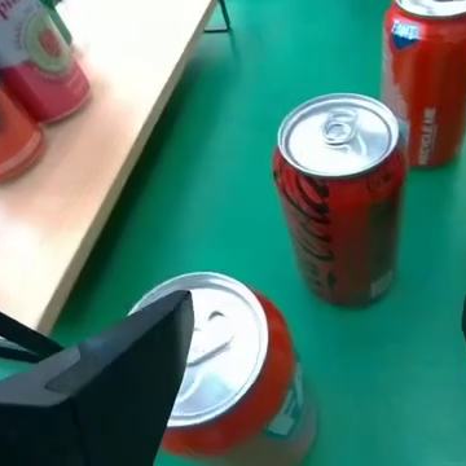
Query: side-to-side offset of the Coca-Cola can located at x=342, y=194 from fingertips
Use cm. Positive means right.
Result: 1.1
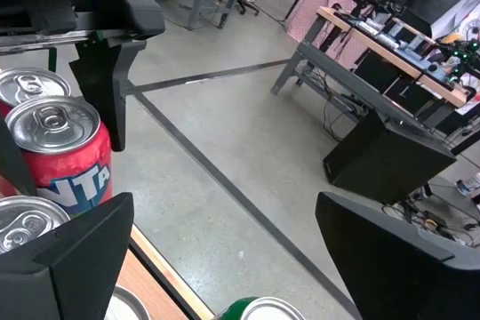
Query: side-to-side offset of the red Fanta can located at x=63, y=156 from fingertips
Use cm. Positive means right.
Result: -9.1
